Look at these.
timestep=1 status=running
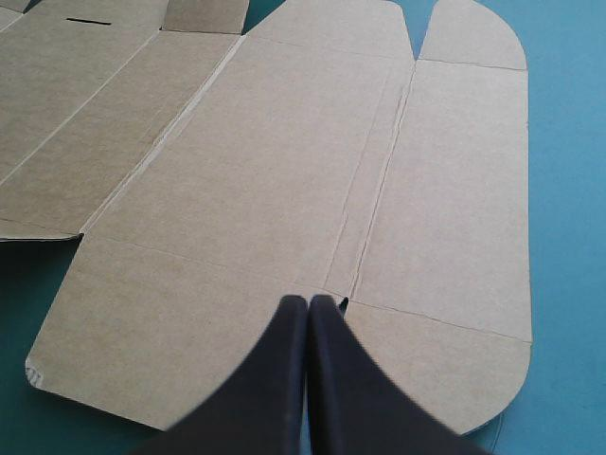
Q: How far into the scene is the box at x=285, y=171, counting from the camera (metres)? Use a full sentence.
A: Relative to the camera, the box at x=285, y=171 sits at a depth of 0.353 m.
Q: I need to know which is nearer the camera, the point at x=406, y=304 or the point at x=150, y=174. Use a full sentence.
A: Comparing the point at x=406, y=304 with the point at x=150, y=174, the nearer to the camera is the point at x=406, y=304.
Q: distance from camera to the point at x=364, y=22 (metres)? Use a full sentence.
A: The point at x=364, y=22 appears at a camera distance of 0.505 m.
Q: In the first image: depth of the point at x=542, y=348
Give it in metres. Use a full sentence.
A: From where the picture was taken, the point at x=542, y=348 is about 0.253 m away.
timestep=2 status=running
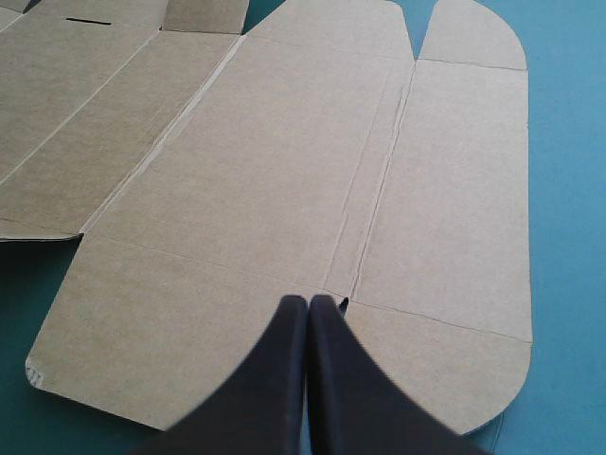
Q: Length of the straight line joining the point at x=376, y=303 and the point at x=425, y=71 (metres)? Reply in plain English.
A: Straight-line distance, the point at x=376, y=303 to the point at x=425, y=71: 0.255 m.
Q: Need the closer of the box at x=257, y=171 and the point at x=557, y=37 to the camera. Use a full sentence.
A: Out of the box at x=257, y=171 and the point at x=557, y=37, closest to the camera is the box at x=257, y=171.
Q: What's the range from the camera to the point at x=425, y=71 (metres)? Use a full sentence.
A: From the lens, the point at x=425, y=71 is about 0.438 m away.
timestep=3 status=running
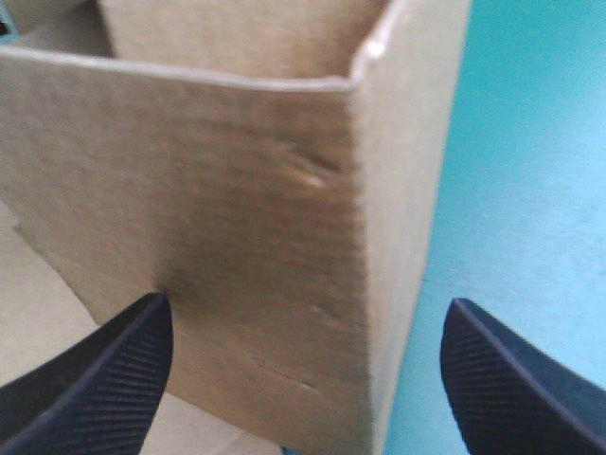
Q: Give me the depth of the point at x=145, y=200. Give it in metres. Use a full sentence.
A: Measured from the camera, the point at x=145, y=200 is 0.097 m away.
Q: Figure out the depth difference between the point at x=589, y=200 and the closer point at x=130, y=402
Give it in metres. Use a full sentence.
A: The depth offset of the point at x=589, y=200 relative to the point at x=130, y=402 is 0.144 m.
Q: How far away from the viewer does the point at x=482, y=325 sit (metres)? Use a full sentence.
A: The point at x=482, y=325 lies at roughly 0.101 m from the camera.
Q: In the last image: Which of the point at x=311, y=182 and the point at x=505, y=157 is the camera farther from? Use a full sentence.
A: When the point at x=311, y=182 and the point at x=505, y=157 are compared by camera distance, the farther is the point at x=505, y=157.
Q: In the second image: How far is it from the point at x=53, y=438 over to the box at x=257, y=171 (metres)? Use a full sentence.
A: A string stretched from the point at x=53, y=438 to the box at x=257, y=171 would measure 0.206 m.
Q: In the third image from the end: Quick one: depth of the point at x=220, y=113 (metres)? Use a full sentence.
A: The estimated depth of the point at x=220, y=113 from the camera is 0.406 m.
